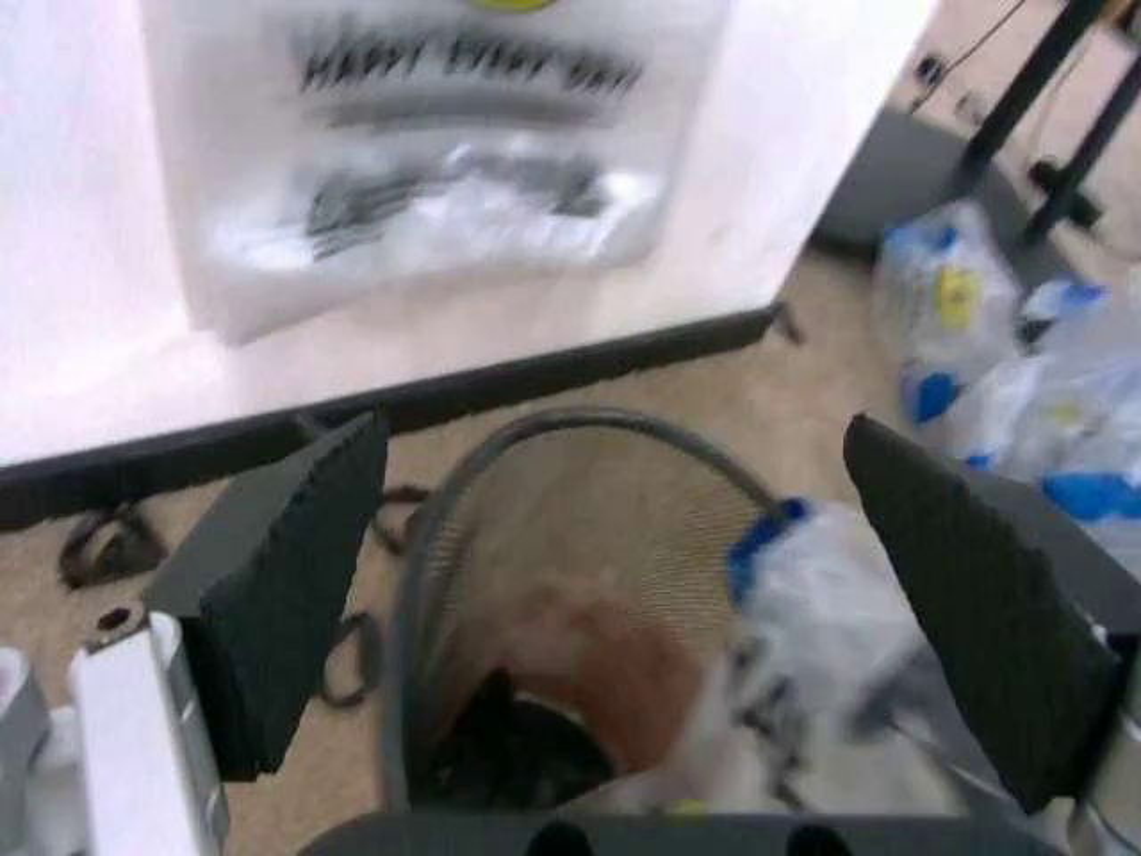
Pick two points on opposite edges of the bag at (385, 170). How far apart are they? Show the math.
True span ≈ 33.4 cm
Edges: (166, 170), (673, 170)
Apparent span = 673 - 166 = 507 px
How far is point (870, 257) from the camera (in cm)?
98.4
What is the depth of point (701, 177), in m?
0.56
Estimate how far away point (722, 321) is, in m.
0.76
